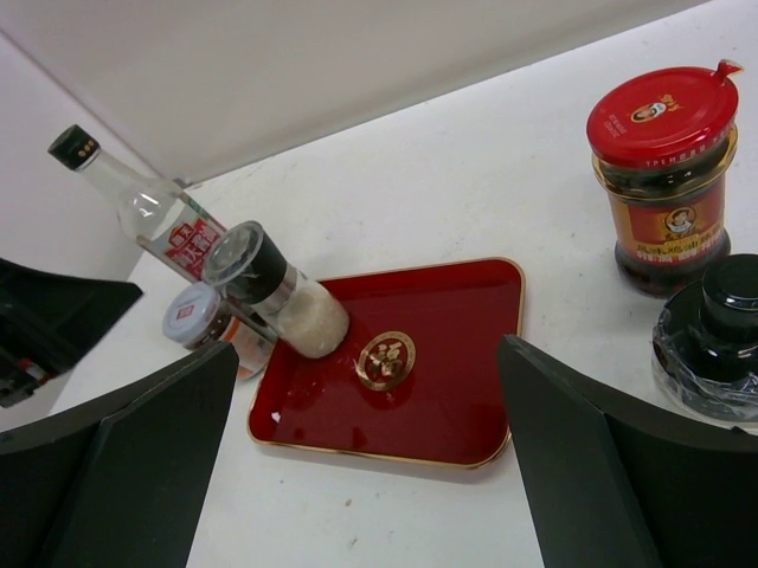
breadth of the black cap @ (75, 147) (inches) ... 1.1
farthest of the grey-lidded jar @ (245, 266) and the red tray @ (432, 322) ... red tray
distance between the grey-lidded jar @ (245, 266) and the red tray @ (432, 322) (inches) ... 6.3
